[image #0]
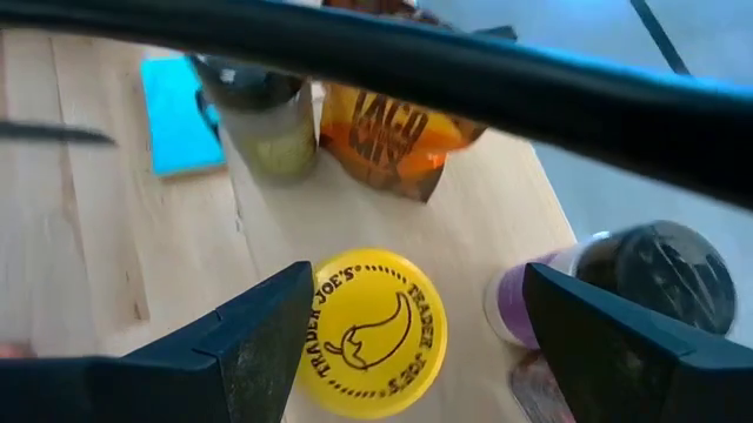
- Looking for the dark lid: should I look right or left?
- Left.
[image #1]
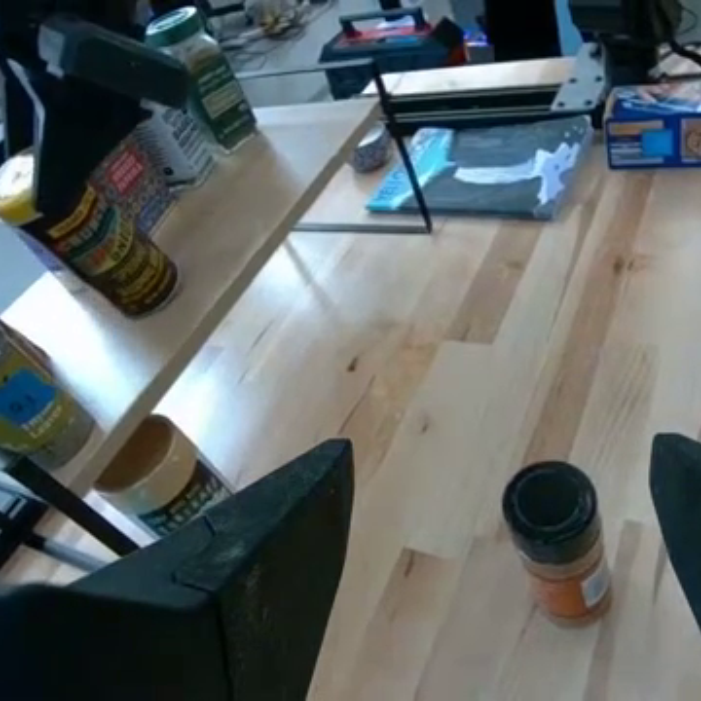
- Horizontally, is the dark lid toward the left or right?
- Right.
